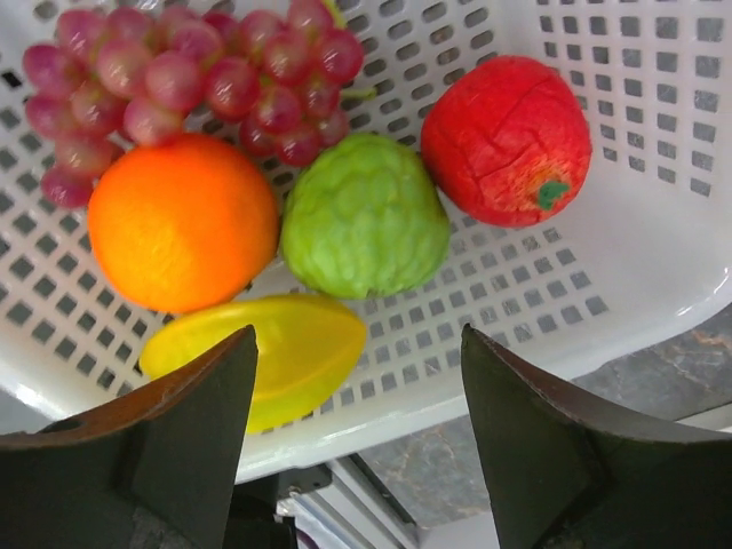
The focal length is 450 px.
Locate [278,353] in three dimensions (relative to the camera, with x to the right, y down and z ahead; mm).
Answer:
(-34, 32, 180)

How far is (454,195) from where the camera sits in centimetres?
18.2

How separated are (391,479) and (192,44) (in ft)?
1.31

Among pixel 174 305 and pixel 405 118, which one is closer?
pixel 174 305

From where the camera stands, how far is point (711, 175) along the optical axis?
143 mm

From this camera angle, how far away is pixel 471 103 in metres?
0.16

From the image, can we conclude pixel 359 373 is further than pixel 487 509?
No

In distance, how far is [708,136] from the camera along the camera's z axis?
13.7cm

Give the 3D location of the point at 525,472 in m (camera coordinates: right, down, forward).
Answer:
(0.033, 0.040, 0.090)

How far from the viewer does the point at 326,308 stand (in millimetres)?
184

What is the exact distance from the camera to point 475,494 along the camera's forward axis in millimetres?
453

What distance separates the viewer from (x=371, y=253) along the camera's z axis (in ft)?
0.54

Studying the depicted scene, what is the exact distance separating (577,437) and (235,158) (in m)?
0.15

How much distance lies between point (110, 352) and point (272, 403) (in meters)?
0.07

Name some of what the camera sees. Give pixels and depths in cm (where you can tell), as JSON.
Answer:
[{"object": "red fruit", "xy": [509, 137], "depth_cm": 15.7}, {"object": "yellow fruit", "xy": [257, 356]}, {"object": "green bumpy fruit", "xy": [364, 219], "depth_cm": 16.3}]

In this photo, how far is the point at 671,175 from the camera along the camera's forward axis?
0.521ft

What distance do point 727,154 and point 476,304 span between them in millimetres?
104

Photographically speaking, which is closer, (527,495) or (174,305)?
(527,495)
